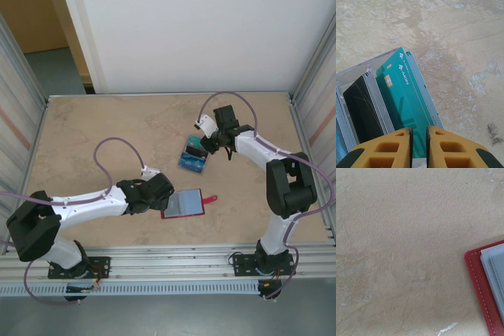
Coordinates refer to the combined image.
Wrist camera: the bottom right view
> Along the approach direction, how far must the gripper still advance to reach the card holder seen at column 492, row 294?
5 centimeters forward.
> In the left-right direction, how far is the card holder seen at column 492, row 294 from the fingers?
Maybe 5 centimeters right.
